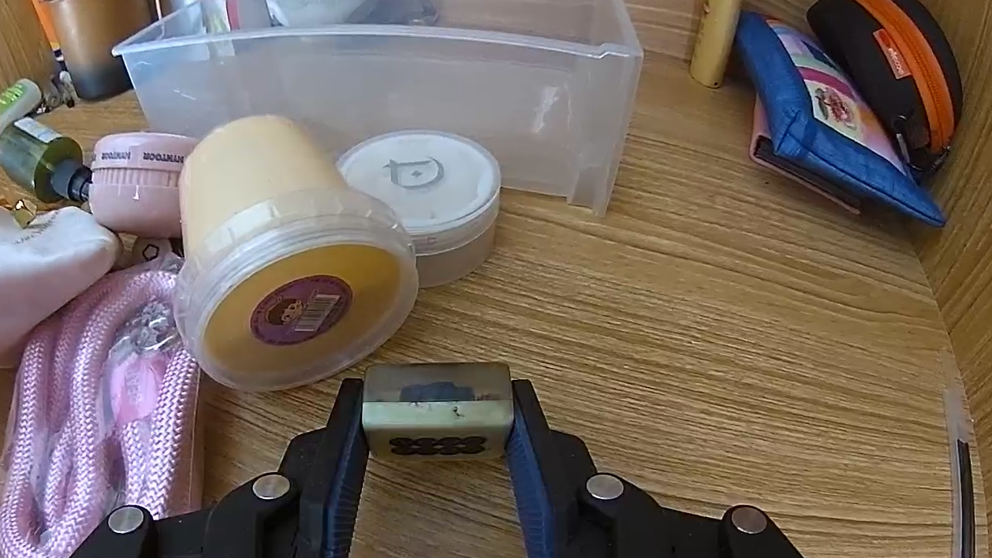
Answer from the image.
### camera frame: the location of the yellow lidded tub @ <291, 265> relative to the round white tin @ <425, 194>, as left/right, up/down, forward/back distances? I need it in metres.
left 0.029 metres / down 0.027 metres / back 0.067 metres

### The pink case @ <137, 182> stays put while the small greenish tile is moved to it. Is that move closer to the camera or farther from the camera?
farther

### Moving the small greenish tile so it sits at the bin @ <393, 83>: farther from the camera, or closer to the camera?
farther

### As the image shows it, is the small greenish tile left or right of the white pouch?
right

### For the bin @ <393, 83>, the stationary target, which direction must the white pouch be moved horizontally in the image?
right

